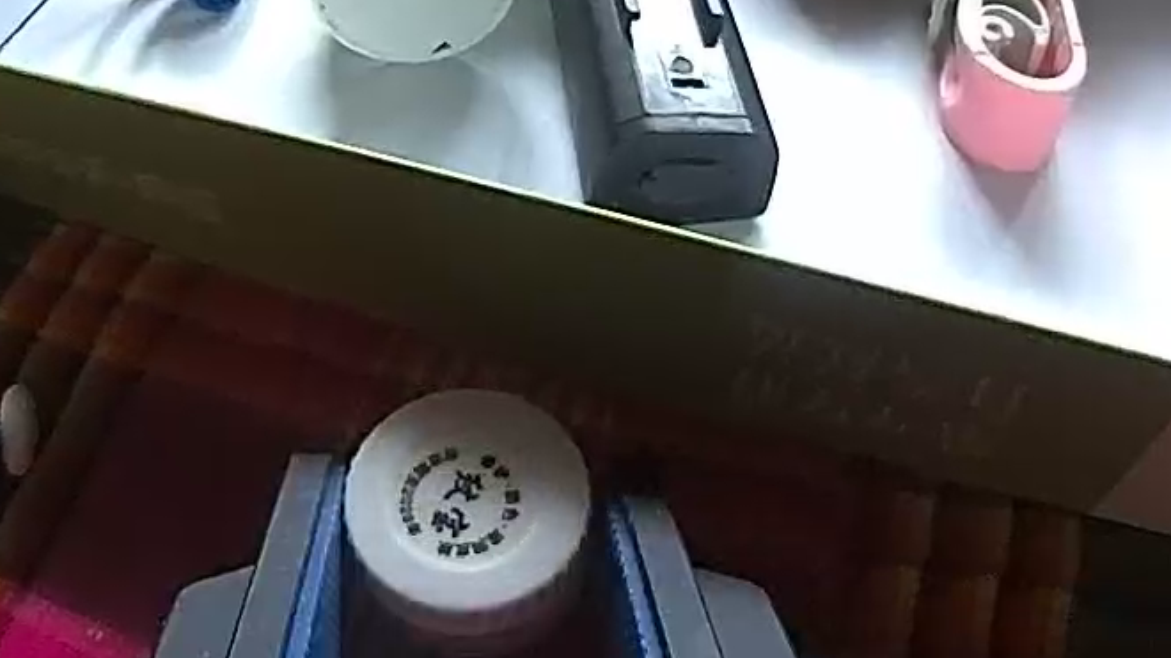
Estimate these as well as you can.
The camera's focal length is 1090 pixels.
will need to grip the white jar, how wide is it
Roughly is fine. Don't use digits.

three centimetres

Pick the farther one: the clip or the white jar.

the clip

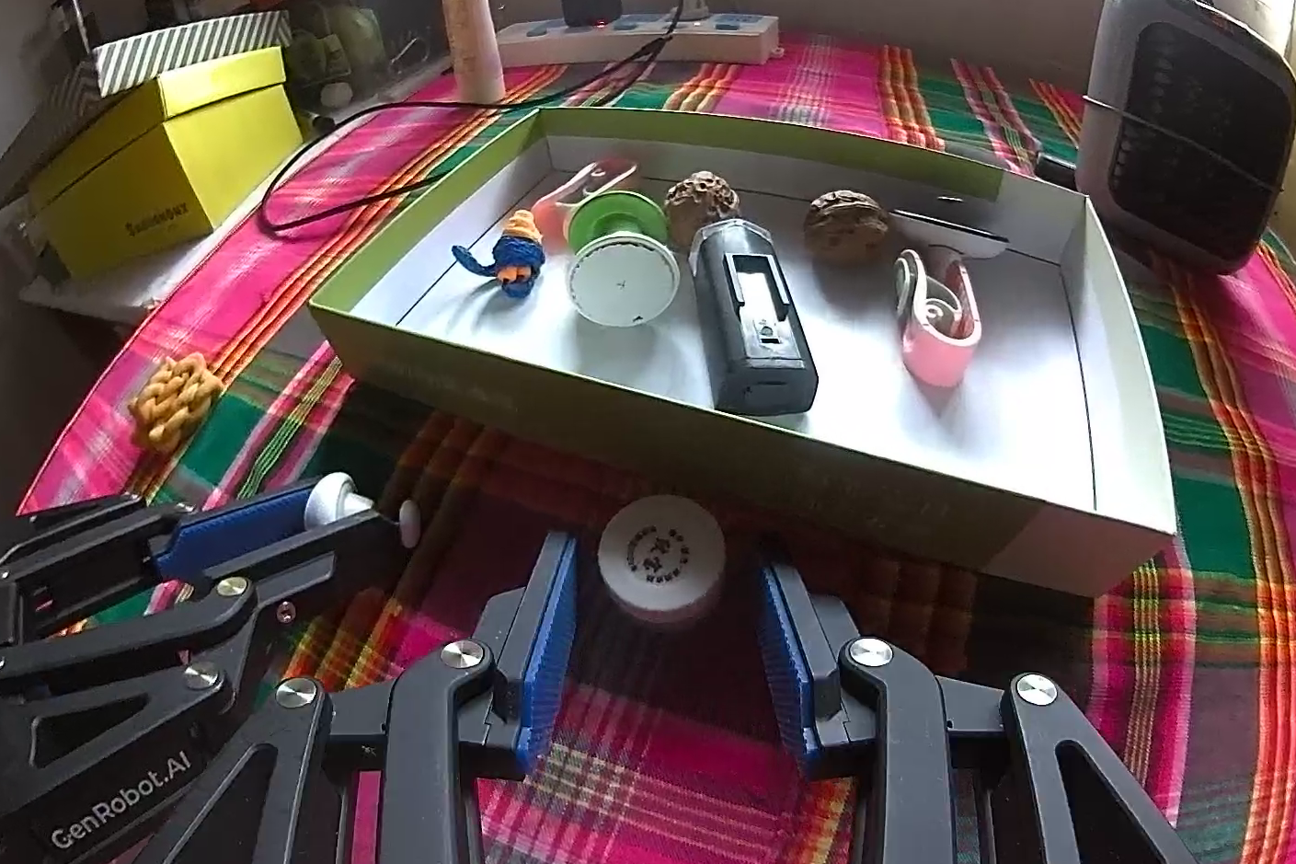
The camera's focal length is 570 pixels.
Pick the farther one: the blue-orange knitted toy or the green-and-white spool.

the blue-orange knitted toy

